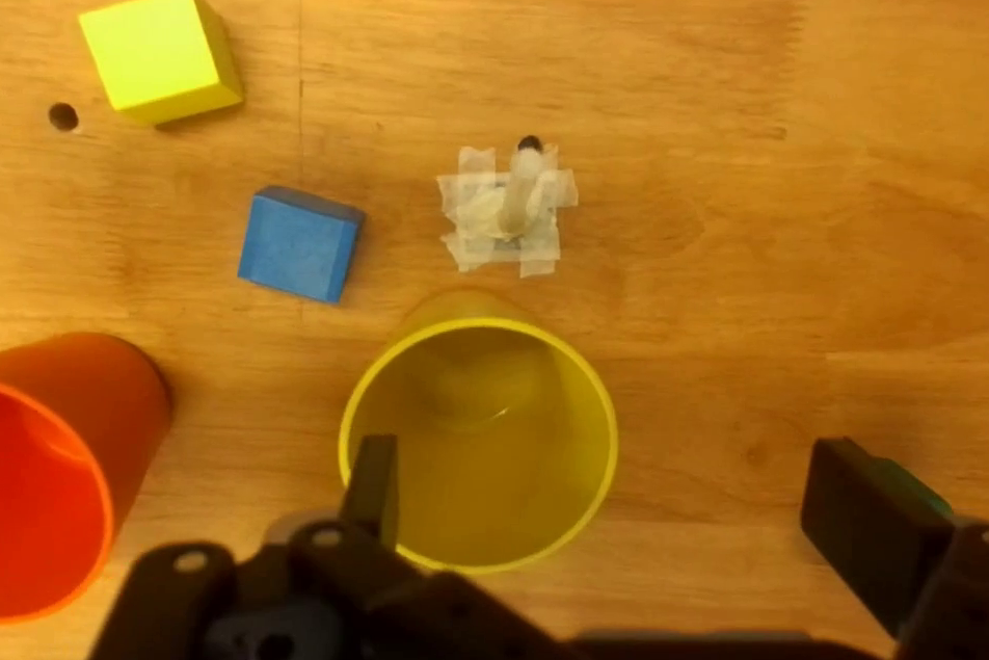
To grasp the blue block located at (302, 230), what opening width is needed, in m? 0.034
